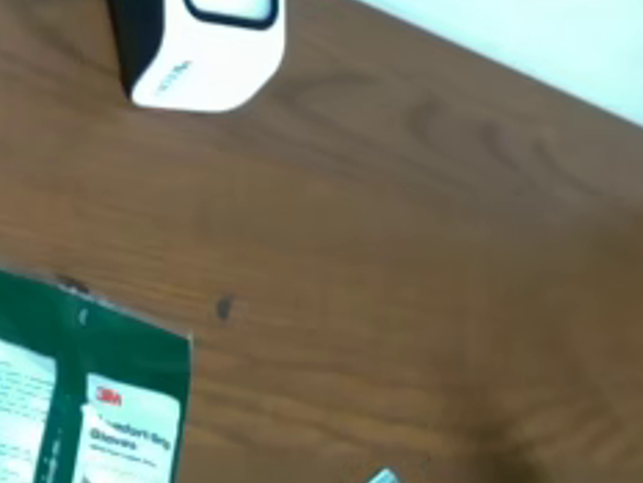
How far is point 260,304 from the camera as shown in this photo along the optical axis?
1.827 ft

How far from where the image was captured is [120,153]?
518 millimetres

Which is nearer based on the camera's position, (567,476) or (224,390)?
(224,390)

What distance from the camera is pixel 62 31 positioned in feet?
1.699

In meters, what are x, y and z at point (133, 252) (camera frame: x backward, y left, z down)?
(-0.502, 0.107, 0.006)

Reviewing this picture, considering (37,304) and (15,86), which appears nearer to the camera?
(37,304)

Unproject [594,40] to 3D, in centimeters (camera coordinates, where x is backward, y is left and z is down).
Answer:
(-83.7, -22.6, -16.9)

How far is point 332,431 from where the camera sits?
56.4cm

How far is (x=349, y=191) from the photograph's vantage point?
64.9 cm

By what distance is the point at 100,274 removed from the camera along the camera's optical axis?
0.482 meters

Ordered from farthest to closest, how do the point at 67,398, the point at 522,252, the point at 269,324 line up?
the point at 522,252, the point at 269,324, the point at 67,398

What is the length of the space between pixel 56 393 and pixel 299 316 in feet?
0.628

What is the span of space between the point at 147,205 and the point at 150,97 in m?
0.066

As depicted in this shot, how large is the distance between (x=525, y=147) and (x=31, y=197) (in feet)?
1.605

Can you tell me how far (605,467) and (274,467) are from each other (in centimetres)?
35.4

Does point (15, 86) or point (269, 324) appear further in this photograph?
point (269, 324)

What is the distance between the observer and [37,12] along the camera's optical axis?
1.672 feet

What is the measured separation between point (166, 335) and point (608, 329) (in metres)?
0.475

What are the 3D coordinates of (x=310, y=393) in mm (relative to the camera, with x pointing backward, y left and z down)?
(-563, 9, 95)

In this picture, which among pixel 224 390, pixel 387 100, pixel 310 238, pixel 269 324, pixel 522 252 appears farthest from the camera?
pixel 522 252

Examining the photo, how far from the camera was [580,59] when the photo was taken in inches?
33.95

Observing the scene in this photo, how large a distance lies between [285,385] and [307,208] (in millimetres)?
127

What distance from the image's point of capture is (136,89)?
20.66 inches
